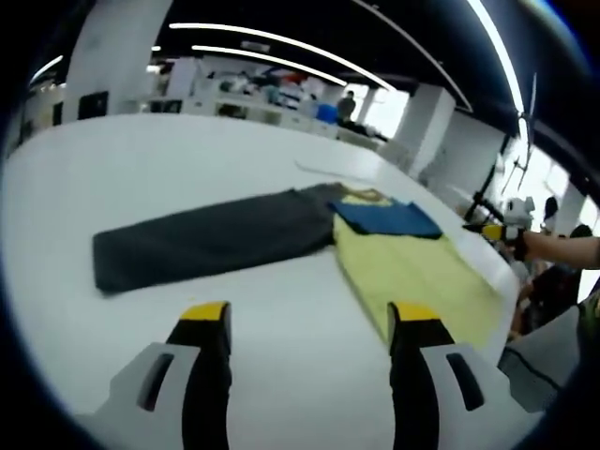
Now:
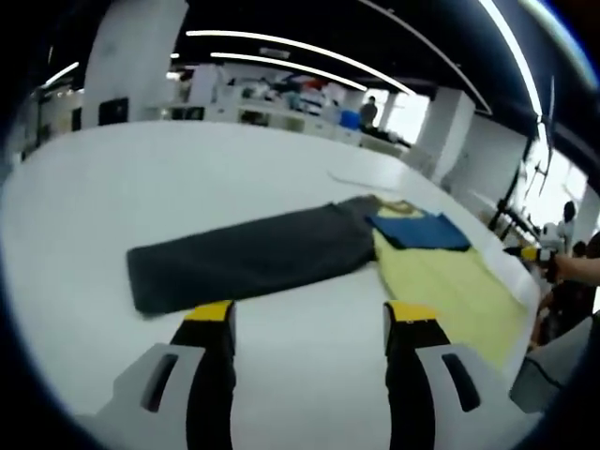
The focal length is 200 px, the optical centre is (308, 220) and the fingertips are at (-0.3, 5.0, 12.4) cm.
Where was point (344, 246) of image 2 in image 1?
[300, 230]
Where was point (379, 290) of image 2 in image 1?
[337, 274]
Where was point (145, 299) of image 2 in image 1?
[107, 279]
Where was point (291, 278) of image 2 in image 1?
[244, 260]
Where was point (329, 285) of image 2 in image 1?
[282, 267]
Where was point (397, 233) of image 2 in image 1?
[361, 219]
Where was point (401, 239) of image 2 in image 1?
[364, 224]
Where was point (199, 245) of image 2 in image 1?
[161, 228]
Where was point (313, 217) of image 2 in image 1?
[274, 203]
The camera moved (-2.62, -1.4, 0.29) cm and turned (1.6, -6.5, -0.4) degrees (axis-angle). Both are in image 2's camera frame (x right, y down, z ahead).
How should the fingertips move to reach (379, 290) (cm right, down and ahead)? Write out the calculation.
Match in image 1: (337, 274)
Lens distortion: too large to triangulate
Estimated depth ≈ 21.5 cm
Right of the camera ≈ 8.4 cm
Down from the camera ≈ 8.3 cm
Offset = (right, down, depth) − fingertips = (8.4, 8.3, 21.5) − (-0.3, 5.0, 12.4) = (8.7, 3.3, 9.1) cm
Would closing now pinch that exact spot? no
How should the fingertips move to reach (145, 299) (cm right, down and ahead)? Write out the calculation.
Match in image 1: (107, 279)
Lens distortion: too large to triangulate
Estimated depth ≈ 12.2 cm
Right of the camera ≈ -14.4 cm
Down from the camera ≈ 7.1 cm
Offset = (right, down, depth) − fingertips = (-14.4, 7.1, 12.2) − (-0.3, 5.0, 12.4) = (-14.1, 2.1, -0.2) cm
Would closing now pinch that exact spot? no
